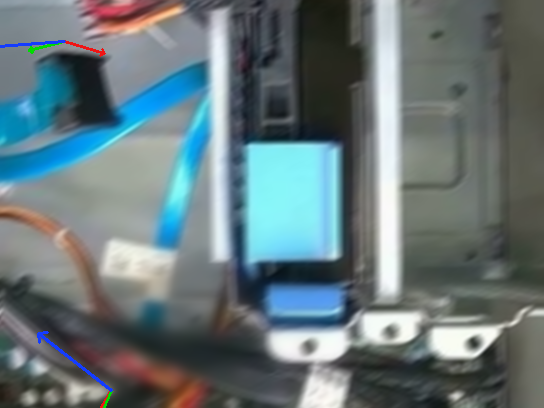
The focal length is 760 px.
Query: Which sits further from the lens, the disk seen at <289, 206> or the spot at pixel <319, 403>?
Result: the spot at pixel <319, 403>
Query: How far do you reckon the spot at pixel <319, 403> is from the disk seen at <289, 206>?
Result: approx. 9 cm
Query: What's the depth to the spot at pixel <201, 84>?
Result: approx. 23 cm
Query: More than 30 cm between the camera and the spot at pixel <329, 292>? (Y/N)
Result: N
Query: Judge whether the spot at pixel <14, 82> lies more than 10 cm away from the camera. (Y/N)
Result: Y
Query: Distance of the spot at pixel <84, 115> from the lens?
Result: approx. 15 cm
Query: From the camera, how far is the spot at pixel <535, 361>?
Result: approx. 25 cm
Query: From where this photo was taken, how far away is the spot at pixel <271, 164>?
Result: approx. 17 cm
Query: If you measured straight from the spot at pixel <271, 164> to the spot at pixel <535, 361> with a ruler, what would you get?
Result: approx. 14 cm
